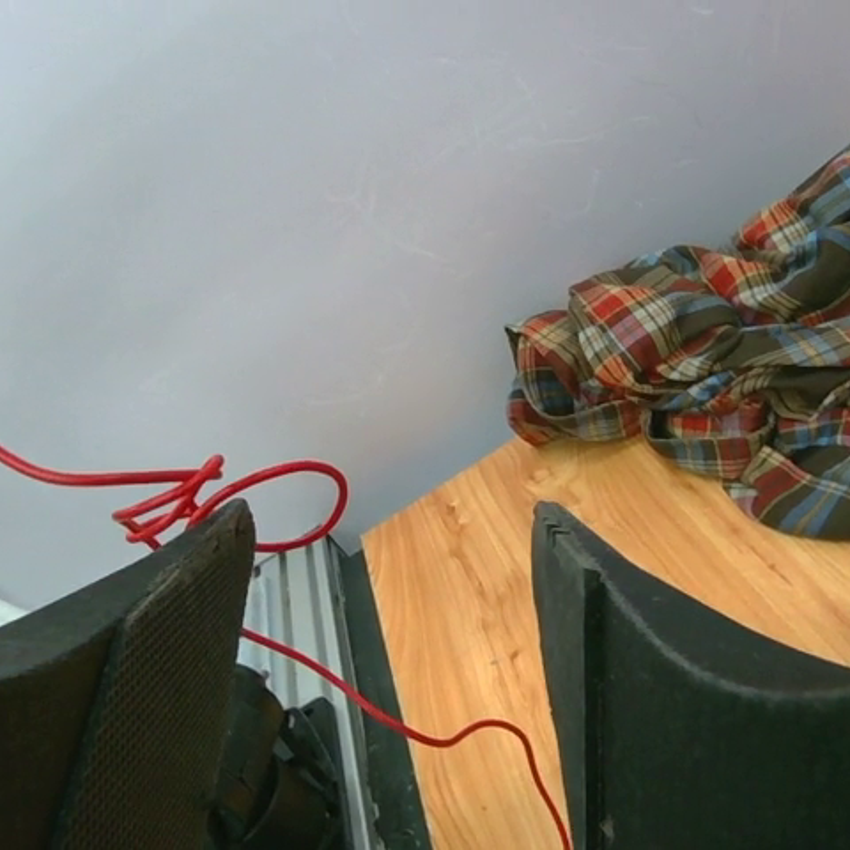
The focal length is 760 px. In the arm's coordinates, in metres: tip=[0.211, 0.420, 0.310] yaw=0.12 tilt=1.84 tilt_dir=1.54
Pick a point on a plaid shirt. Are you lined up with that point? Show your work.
Plaid shirt: pixel (767, 353)
Where the gripper would land, going straight down: below the image
Offset right in the image ≈ 0.133 m
Offset up in the image ≈ 0.309 m
Image right, in the arm's axes = (cos(yaw), sin(yaw)) = (cos(0.12), sin(0.12)) = (0.993, 0.120)
Image up, in the arm's axes = (-sin(yaw), cos(yaw)) = (-0.120, 0.993)
Move = offset right × image right + offset up × image up = 0.133 × (0.993, 0.120) + 0.309 × (-0.120, 0.993) = (0.095, 0.323) m
New position = tip + move = (0.211, 0.420) + (0.095, 0.323) = (0.306, 0.743) m
Length of the move = √(0.095² + 0.323²) = 0.337 m
Lined up (within 0.02 m)? 0.337 ≥ 0.02, so no
